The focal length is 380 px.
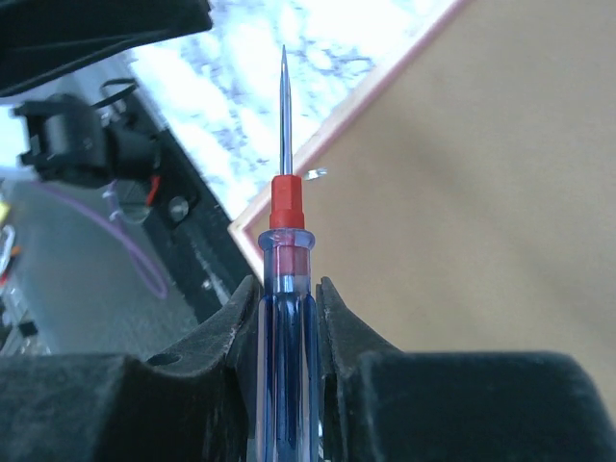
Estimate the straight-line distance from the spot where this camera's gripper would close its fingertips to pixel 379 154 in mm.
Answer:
209

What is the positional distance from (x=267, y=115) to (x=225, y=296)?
0.211 metres

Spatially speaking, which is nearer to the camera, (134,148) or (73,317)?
(134,148)

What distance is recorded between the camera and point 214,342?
0.267 ft

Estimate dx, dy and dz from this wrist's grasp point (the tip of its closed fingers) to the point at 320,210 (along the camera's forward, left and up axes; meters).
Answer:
(0.212, -0.014, 0.042)

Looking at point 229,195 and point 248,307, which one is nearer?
point 248,307

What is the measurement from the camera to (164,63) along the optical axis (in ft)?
1.558

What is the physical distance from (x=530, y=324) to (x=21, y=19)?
330 millimetres

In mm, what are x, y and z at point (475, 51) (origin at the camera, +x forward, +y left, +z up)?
(282, -125, 138)

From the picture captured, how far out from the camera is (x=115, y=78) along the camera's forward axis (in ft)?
1.737

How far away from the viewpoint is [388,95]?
31.9 cm

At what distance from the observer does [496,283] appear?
0.943 ft

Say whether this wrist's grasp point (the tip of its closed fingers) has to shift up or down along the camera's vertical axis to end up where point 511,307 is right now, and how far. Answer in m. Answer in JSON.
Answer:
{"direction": "down", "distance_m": 0.036}

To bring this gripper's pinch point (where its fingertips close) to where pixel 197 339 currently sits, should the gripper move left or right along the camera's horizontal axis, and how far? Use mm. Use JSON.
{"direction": "left", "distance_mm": 19}

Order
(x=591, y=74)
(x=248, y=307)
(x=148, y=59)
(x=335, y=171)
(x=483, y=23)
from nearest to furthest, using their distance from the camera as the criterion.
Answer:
(x=248, y=307) → (x=591, y=74) → (x=483, y=23) → (x=335, y=171) → (x=148, y=59)

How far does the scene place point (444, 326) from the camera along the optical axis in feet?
1.021

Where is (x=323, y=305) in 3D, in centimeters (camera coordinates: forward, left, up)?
(10.6, -0.4, -2.0)

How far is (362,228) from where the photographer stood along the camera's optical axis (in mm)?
340

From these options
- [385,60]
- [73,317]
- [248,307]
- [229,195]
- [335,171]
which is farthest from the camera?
[73,317]

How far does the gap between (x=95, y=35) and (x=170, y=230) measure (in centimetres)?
38.4

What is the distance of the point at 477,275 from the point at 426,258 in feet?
0.135

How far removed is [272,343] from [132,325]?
0.512 metres

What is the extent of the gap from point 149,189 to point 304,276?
16.87 inches

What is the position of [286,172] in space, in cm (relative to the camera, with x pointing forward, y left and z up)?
(15.0, 1.0, 2.4)

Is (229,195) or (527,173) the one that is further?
(229,195)

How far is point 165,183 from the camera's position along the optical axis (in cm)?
48.2

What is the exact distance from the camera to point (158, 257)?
19.83 inches
